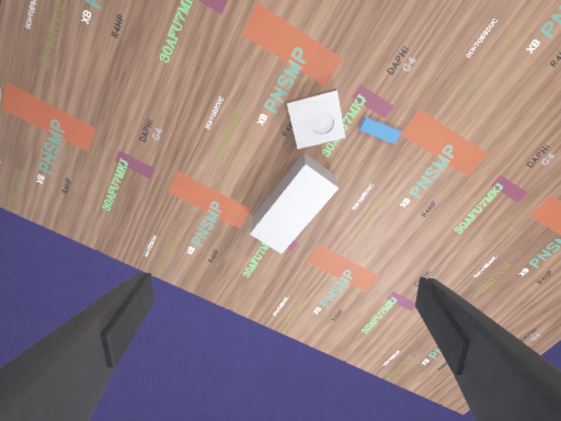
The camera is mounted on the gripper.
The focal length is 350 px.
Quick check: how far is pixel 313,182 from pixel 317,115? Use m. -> 0.083 meters
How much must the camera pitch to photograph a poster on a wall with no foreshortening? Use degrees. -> 64°
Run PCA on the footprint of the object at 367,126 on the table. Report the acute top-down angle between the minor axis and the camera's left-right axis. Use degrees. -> 72°
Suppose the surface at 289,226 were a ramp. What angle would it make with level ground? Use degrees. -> 0°
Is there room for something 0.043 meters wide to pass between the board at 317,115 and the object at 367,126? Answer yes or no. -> no
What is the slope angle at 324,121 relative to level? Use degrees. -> 1°
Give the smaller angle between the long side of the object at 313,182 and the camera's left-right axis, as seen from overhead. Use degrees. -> 54°
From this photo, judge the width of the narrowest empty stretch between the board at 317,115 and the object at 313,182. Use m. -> 0.010 meters
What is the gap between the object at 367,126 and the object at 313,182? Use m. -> 0.066 meters
